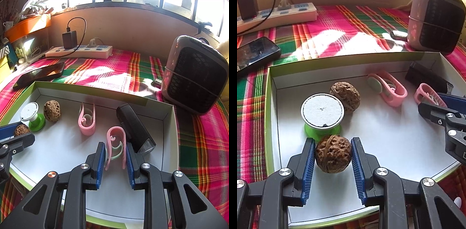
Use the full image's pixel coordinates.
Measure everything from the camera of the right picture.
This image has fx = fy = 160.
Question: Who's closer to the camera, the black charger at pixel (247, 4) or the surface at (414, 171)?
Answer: the surface at (414, 171)

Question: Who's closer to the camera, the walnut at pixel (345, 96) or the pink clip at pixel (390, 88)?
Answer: the walnut

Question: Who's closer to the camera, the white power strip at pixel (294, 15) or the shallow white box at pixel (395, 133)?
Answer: the shallow white box

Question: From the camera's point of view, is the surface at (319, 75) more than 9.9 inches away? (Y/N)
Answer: N

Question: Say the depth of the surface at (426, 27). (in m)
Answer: approximately 0.215 metres

